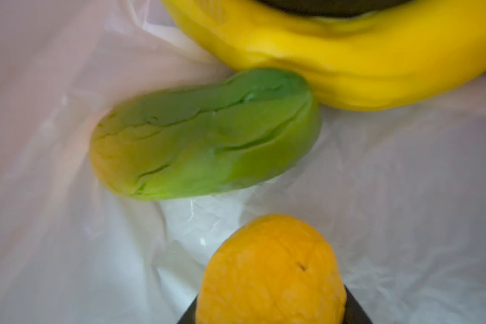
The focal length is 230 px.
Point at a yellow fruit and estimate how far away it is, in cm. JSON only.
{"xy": [273, 293], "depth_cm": 6.6}
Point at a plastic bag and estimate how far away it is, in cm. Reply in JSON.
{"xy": [446, 190], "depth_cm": 9.1}
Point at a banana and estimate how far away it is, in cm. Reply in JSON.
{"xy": [386, 58], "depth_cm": 7.7}
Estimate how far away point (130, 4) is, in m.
0.153
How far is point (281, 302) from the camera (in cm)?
6.6
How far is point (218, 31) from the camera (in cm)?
9.3
